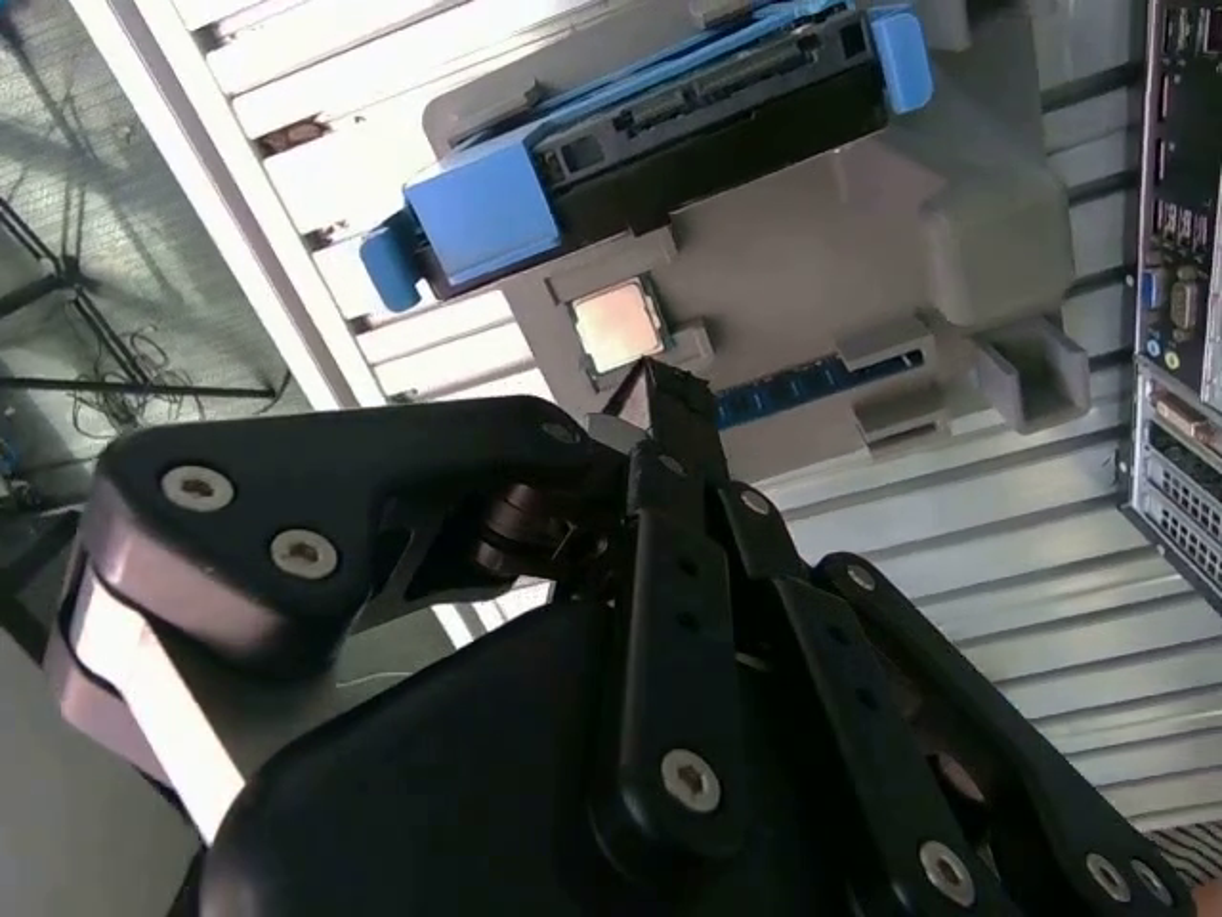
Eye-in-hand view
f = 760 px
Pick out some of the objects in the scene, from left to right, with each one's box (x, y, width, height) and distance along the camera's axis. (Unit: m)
- black metal stand: [0, 197, 277, 202]; 1.181 m
- blue and black bracket: [361, 0, 573, 311]; 0.145 m

